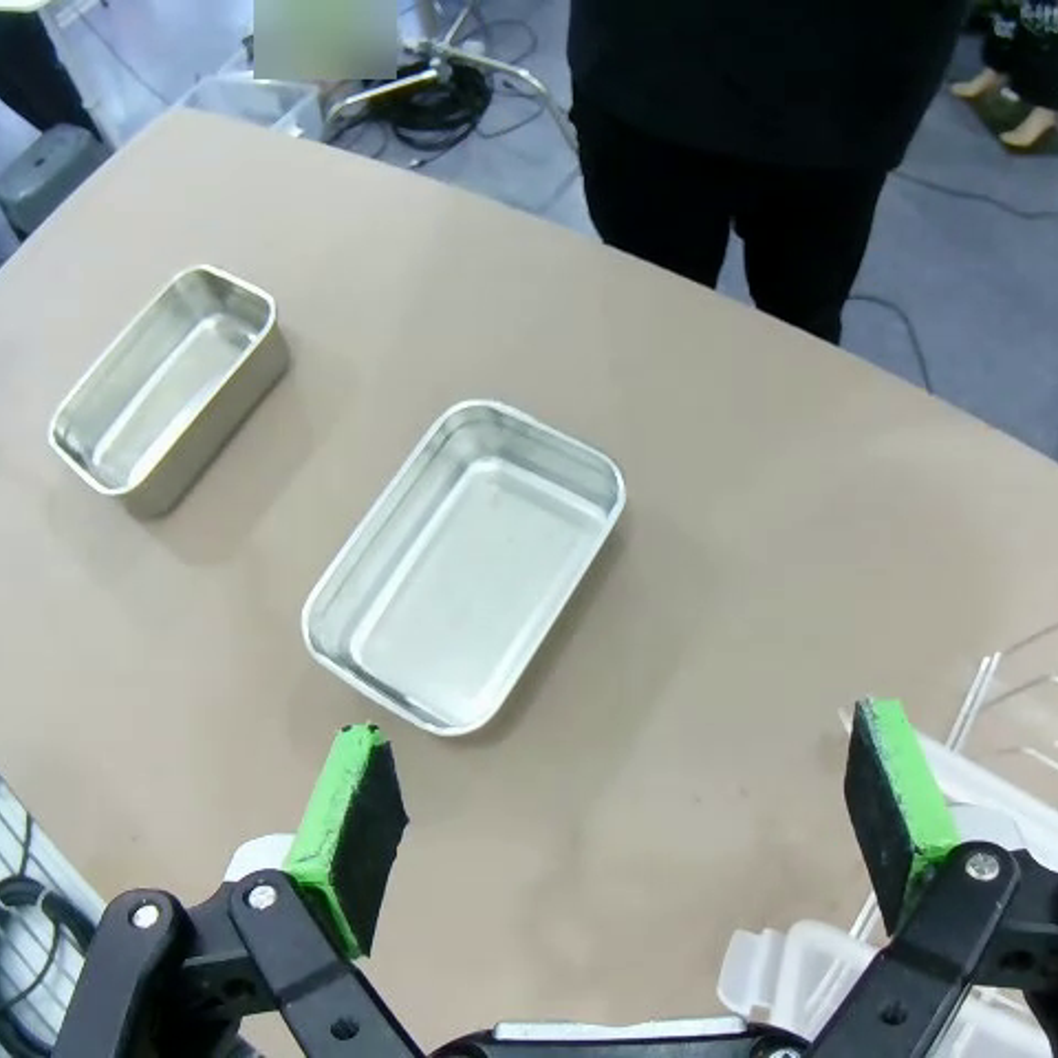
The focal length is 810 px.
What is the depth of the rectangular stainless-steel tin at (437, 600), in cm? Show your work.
Real size: about 19.1 cm
Edges: (375, 698), (546, 428)
Size in the image = sqrt((546 - 375)^2 + (698 - 428)^2) = 320 px
Distance = focal length * real size / size in the image = 810 * 19.1 / 320 = 48.3 cm
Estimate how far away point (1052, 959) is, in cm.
8.1
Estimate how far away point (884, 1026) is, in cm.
6.6
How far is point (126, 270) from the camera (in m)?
0.633
